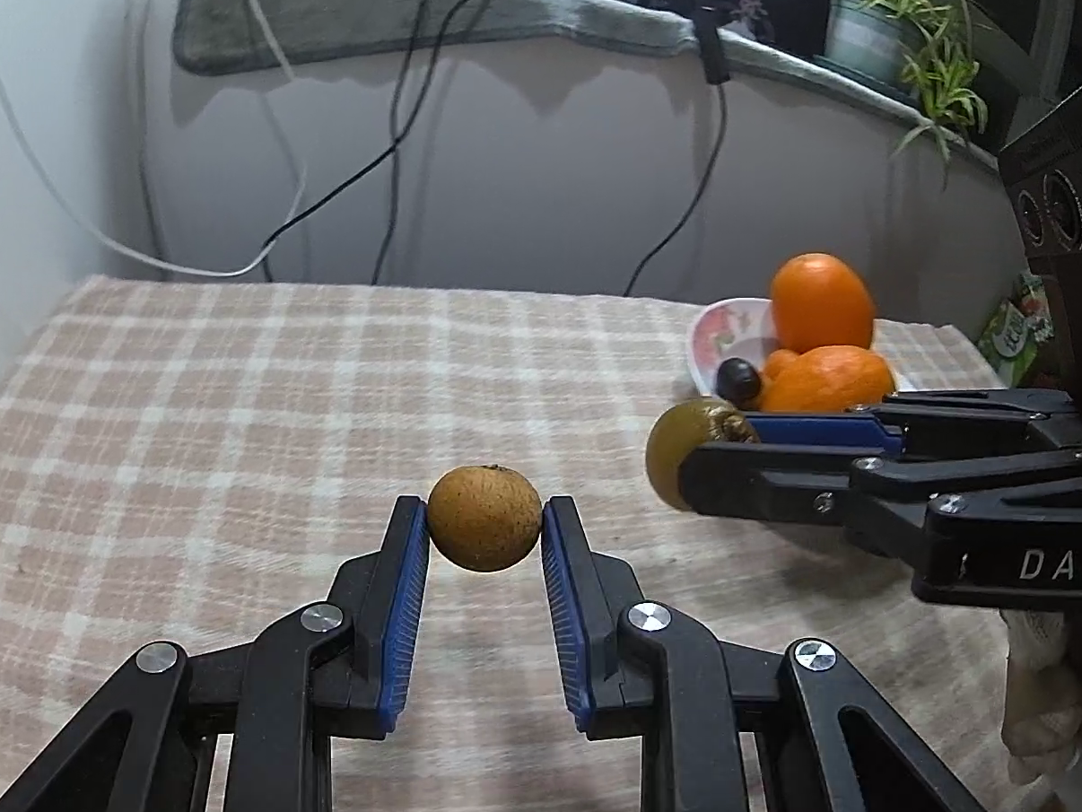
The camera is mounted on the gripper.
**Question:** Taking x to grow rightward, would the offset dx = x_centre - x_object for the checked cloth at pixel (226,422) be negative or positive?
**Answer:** positive

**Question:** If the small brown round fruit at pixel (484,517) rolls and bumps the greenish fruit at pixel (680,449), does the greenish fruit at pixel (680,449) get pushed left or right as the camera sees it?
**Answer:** right

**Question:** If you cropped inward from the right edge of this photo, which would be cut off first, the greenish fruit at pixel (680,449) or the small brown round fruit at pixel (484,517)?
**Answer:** the greenish fruit

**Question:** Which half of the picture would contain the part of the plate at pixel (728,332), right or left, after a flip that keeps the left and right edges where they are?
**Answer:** right

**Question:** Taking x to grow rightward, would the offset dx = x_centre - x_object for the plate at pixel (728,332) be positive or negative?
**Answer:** negative

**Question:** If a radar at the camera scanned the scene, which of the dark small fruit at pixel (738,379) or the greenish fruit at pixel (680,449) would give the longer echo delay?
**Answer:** the dark small fruit

